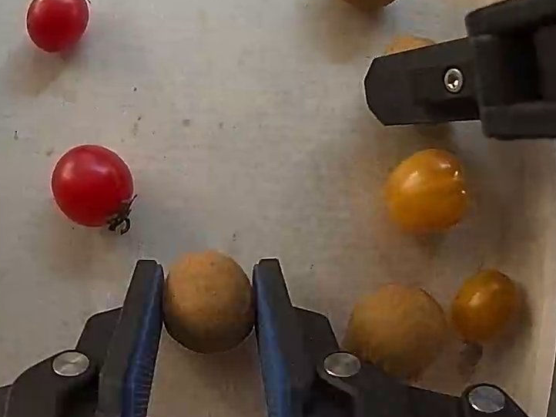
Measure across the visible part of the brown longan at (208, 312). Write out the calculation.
Actual span ≈ 2.6 cm
Edges: (208, 250), (208, 354)
Span in the image = 354 - 250 = 104 px
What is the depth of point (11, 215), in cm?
13.8
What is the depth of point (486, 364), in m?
0.129
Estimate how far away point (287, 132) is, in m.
0.144
